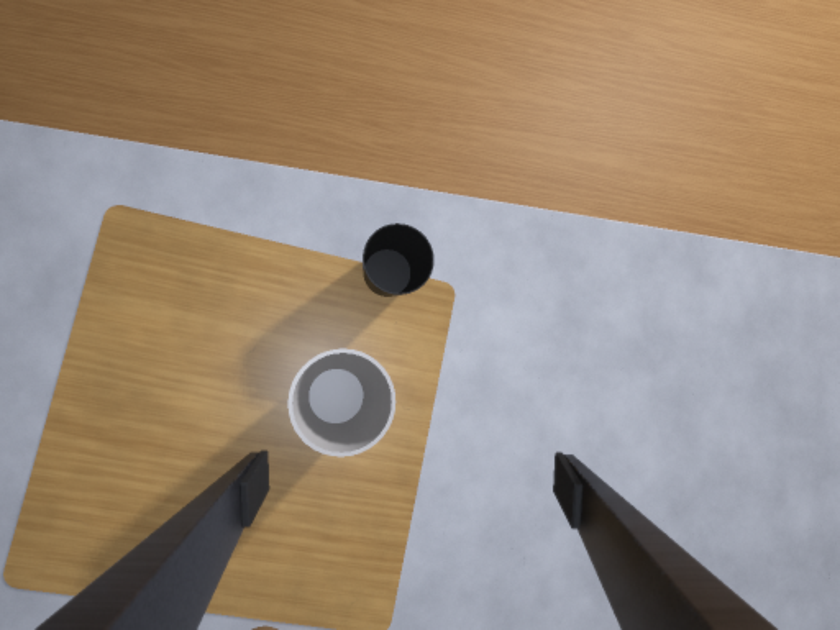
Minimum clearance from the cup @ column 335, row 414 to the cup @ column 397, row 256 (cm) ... 6
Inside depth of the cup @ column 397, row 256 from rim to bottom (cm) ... 7
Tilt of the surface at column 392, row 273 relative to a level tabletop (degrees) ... 0
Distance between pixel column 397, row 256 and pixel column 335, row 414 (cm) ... 15
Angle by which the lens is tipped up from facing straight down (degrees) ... 12
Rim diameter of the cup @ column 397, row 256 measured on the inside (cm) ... 6
